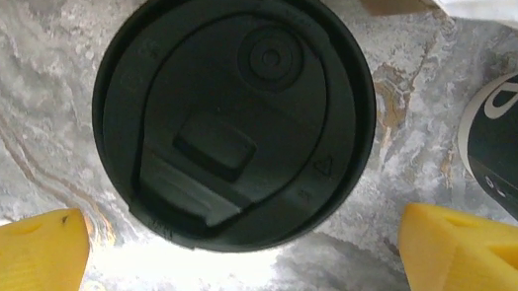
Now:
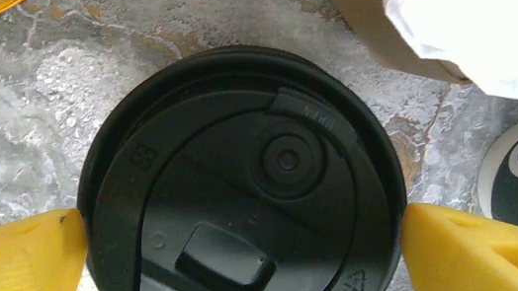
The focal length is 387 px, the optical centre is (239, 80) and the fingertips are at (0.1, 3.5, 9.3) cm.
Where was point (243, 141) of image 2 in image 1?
[234, 43]
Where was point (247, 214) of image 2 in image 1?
[234, 102]
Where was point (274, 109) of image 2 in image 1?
[260, 12]
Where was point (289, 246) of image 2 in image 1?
[268, 132]
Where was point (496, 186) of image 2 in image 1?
[472, 130]
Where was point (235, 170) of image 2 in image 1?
[226, 67]
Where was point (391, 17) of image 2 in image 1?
out of view
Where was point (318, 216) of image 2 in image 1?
[295, 110]
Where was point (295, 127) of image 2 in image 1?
[278, 31]
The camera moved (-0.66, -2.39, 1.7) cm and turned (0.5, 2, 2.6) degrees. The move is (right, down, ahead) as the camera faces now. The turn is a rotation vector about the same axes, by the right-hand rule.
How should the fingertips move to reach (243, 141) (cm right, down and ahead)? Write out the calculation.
In image 1: (234, 43)
Lens distortion: small
Corrected for the turn = (234, 43) rotated by (-0.5, -2, -2.6) degrees = (219, 47)
Parallax in y = 47 - 141 = -94 px
Pixels from centre = 47 - 80 = -33 px
Depth = (focal length * move down - pixels from centre * move ahead) / parallax = (387 * (-2.39) - (-33) * 1.7) / (-94) = (-924.93 - (-56.1)) / (-94) = -868.83 / (-94) = 9.2 cm
Right of the camera = (x - centre x) * depth / focal length = (243 - 239) * 9.2 / 387 = 0.1 cm
Down from the camera = (y - centre y) * depth / focal length = (141 - 80) * 9.2 / 387 = 1.5 cm
From the fingertips = (right, down, depth) - fingertips = (0.1, 1.5, 9.2) - (0.1, 3.5, 9.3) = (0.0, -2.0, -0.1) cm
Would closing now pinch that exact spot? no
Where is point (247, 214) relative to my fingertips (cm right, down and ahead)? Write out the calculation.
In image 1: (234, 102)
Lens distortion: small
Corrected for the turn = (234, 102) rotated by (-0.5, -2, -2.6) degrees = (222, 106)
Parallax in y = 106 - 214 = -108 px
Pixels from centre = 106 - 80 = 26 px
Depth = (focal length * move down - pixels from centre * move ahead) / parallax = (387 * (-2.39) - 26 * 1.7) / (-108) = (-924.93 - 44.2) / (-108) = -969.13 / (-108) = 9.0 cm
Right of the camera = (x - centre x) * depth / focal length = (247 - 239) * 9.0 / 387 = 0.2 cm
Down from the camera = (y - centre y) * depth / focal length = (214 - 80) * 9.0 / 387 = 3.1 cm
From the fingertips = (right, down, depth) - fingertips = (0.2, 3.1, 9.0) - (0.1, 3.5, 9.3) = (0.1, -0.4, -0.3) cm
Would closing now pinch that exact spot? yes
